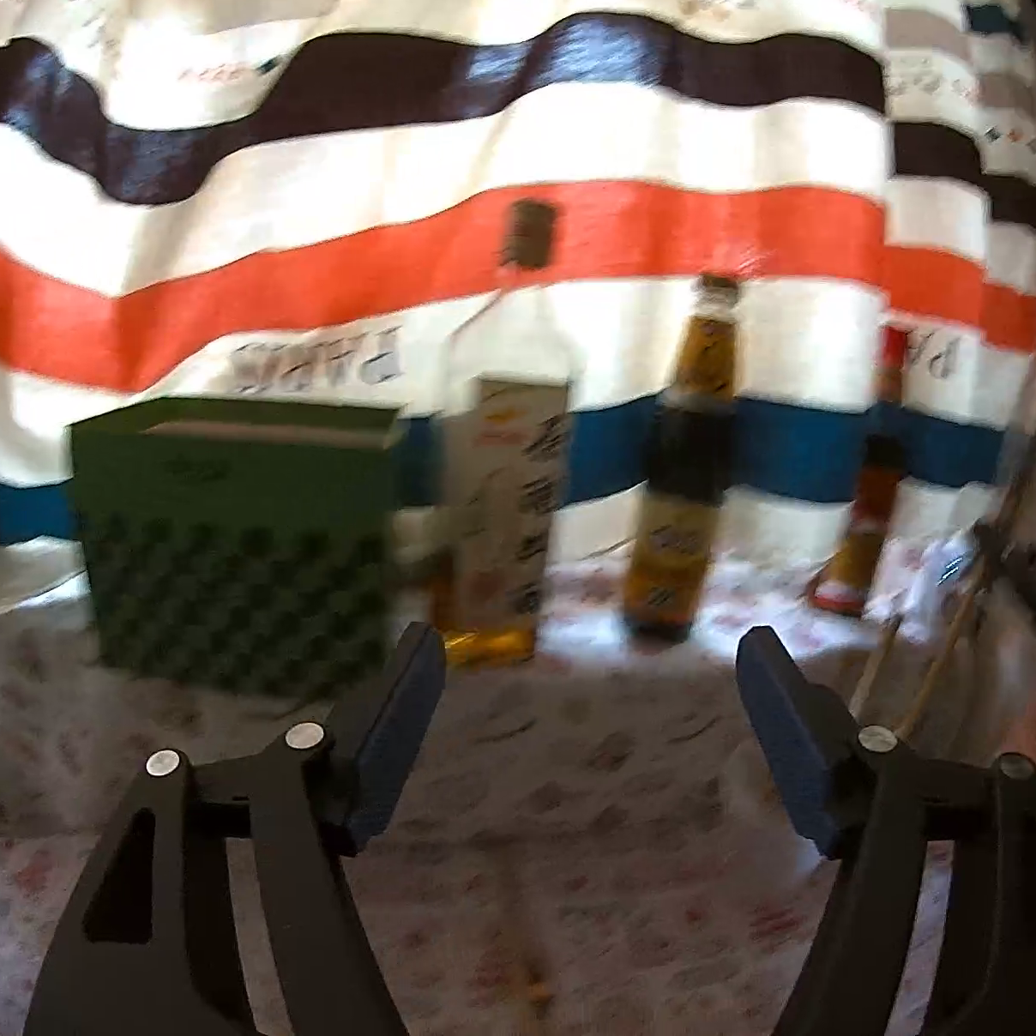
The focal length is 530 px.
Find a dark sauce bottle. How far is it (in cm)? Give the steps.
Position in the image: (680, 471)
Opposite edges: (647, 452), (733, 468)
Span in pixels = √((733 - 647)² + (468 - 452)²) = 87 px
Actual span ≈ 5.7 cm
Distance = focal length · actual span / span in pixels = 530 · 5.7 / 87 = 34.7 cm
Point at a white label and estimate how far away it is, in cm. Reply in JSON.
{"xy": [504, 505], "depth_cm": 26.4}
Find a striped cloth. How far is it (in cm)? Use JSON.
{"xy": [418, 136], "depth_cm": 25.2}
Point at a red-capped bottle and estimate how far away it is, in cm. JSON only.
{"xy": [869, 505], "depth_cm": 38.9}
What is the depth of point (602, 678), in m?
0.296
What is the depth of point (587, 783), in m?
0.309
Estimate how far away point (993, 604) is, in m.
0.396
